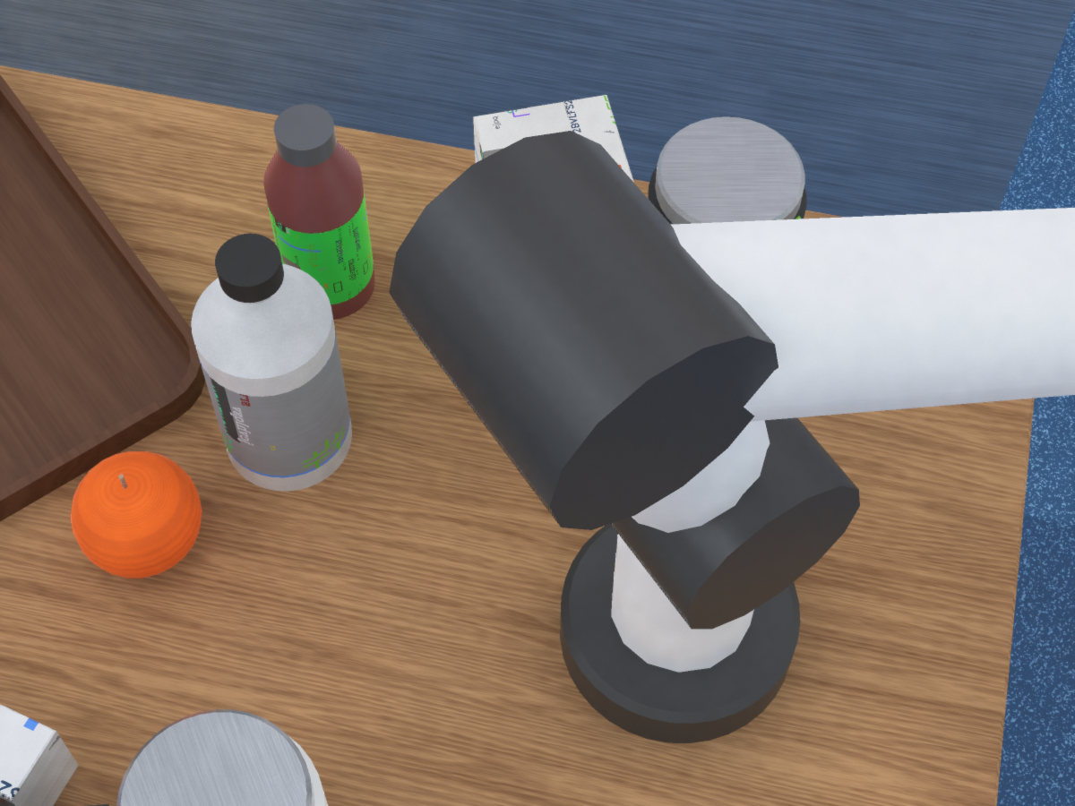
distance camera the bottle at <320, 208>
A rough figure will do.

approximately 895 mm

distance camera the point at <712, 735>
A rough figure will do.

approximately 843 mm

distance camera the point at <679, 140>
A rough figure will do.

approximately 905 mm

distance camera the point at <187, 95>
A rough figure will do.

approximately 1444 mm

distance camera the point at <459, 413>
A rough figure will do.

approximately 947 mm

distance camera the point at <957, 381>
A rough figure will do.

approximately 595 mm

Measure the straight-line distance from the point at <304, 782> to the bottle at <320, 208>. A rough figure will do.

approximately 313 mm

